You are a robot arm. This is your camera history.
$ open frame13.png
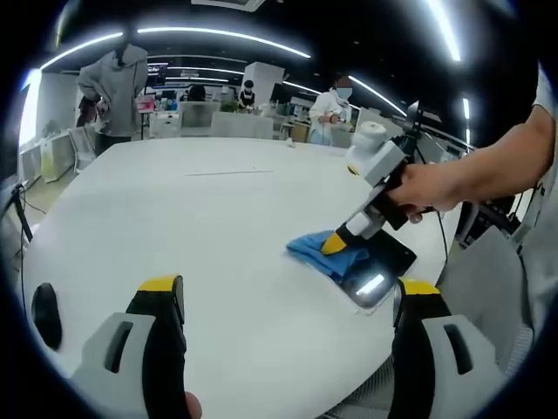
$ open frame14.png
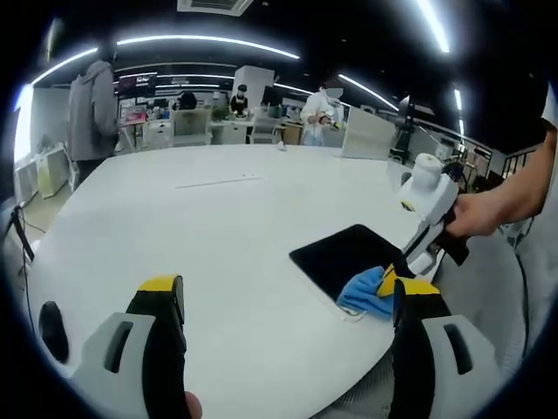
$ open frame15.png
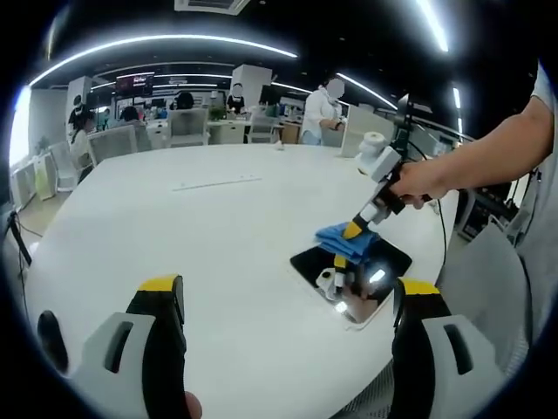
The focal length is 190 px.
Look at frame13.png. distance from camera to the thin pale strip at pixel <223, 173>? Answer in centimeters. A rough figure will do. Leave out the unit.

63

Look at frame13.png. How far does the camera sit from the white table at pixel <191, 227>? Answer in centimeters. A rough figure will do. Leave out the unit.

34

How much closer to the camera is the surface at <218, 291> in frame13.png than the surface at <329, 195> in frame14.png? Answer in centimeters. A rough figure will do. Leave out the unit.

44

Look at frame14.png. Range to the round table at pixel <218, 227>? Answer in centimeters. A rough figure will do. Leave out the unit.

40

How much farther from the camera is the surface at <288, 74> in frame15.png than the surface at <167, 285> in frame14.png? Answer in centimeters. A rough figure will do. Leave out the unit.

376

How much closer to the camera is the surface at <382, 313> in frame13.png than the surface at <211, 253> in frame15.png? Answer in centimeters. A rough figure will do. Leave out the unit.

10

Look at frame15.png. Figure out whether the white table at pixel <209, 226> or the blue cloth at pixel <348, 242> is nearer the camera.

blue cloth

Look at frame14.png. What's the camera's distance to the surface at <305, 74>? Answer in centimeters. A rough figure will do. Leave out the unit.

376

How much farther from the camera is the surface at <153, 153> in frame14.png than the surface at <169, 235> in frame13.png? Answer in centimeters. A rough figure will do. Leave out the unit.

55

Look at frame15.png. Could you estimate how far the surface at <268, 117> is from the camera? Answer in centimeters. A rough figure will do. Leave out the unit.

281

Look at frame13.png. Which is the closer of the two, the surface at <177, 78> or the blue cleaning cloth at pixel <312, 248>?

blue cleaning cloth at pixel <312, 248>

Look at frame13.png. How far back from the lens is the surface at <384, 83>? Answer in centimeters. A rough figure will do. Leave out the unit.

326

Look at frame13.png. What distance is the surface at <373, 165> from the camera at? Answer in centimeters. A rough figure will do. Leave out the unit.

21

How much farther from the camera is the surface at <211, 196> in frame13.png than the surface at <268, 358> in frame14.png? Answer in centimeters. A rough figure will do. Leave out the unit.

31

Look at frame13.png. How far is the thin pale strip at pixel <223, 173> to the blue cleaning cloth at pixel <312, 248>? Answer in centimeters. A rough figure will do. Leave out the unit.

46

